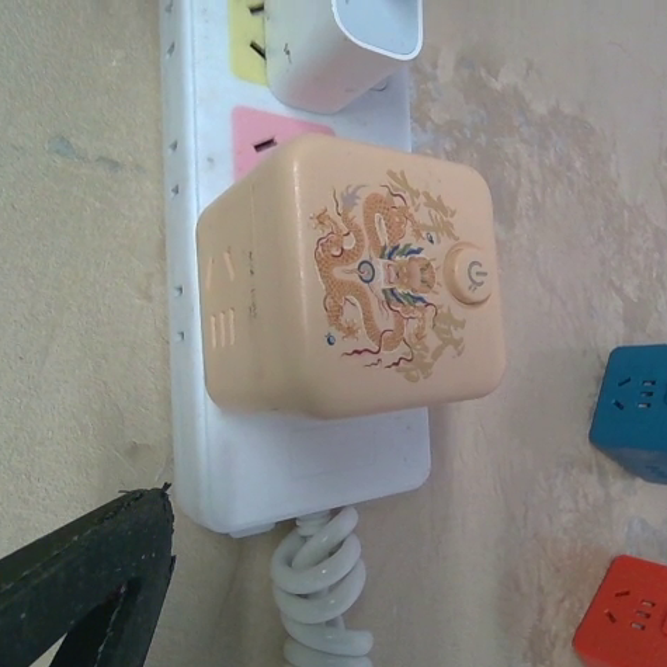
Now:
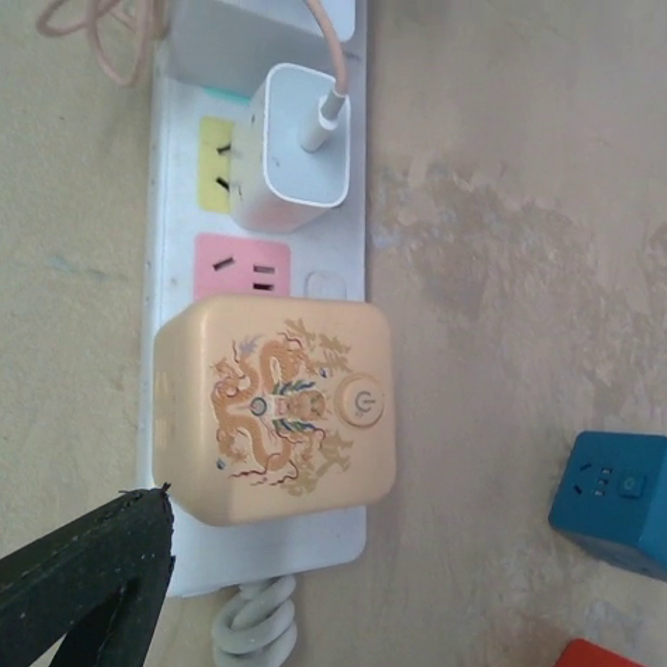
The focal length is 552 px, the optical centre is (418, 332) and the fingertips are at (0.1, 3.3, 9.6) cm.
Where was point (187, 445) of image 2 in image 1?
[284, 318]
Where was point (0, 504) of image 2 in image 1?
[23, 437]
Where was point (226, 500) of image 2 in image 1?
[337, 385]
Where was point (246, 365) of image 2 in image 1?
[349, 220]
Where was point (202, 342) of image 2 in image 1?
[297, 190]
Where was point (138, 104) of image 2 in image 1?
out of view
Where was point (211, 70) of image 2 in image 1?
out of view
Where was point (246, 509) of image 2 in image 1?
[360, 395]
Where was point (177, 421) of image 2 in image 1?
[260, 298]
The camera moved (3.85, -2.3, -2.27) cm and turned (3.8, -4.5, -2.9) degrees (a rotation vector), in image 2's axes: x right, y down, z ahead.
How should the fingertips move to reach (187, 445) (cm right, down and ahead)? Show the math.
In image 1: (284, 318)
Lens distortion: small
Without the rotation = (284, 318) rotated by (-3.8, 4.5, 2.9) degrees = (329, 349)
Parallax in x = 329 - 187 = 142 px
Pixels from centre = 329 - 418 = -89 px
Depth = (focal length * move right - pixels from centre * move ahead) / parallax = (552 * 3.85 - (-89) * (-2.27)) / 142 = (2125.2 - 202.03) / 142 = 1923.17 / 142 = 13.5 cm
Right of the camera = (x - centre x) * depth / focal length = (187 - 418) * 13.5 / 552 = -5.6 cm
Down from the camera = (y - centre y) * depth / focal length = (445 - 332) * 13.5 / 552 = 2.8 cm
From the fingertips = (right, down, depth) - fingertips = (-5.6, 2.8, 13.5) - (0.1, 3.3, 9.6) = (-5.7, -0.5, 3.9) cm
Is that point where the fingertips would close? no
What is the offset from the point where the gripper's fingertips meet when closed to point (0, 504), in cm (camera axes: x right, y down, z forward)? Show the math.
In image 1: (23, 437)
Lens distortion: small
Without the rotation = (23, 437) rotated by (-3.8, 4.5, 2.9) degrees = (75, 451)
Parallax in x = 75 - 0 = 75 px
Pixels from centre = 75 - 418 = -343 px
Depth = (focal length * move right - pixels from centre * move ahead) / parallax = (552 * 3.85 - (-343) * (-2.27)) / 75 = (2125.2 - 778.61) / 75 = 1346.59 / 75 = 18.0 cm
Right of the camera: about -13.8 cm
Down from the camera: about 5.7 cm
From the fingertips = (right, down, depth) - fingertips = (-13.8, 5.7, 18.0) - (0.1, 3.3, 9.6) = (-13.9, 2.4, 8.4) cm
Is that point where the fingertips would close? no
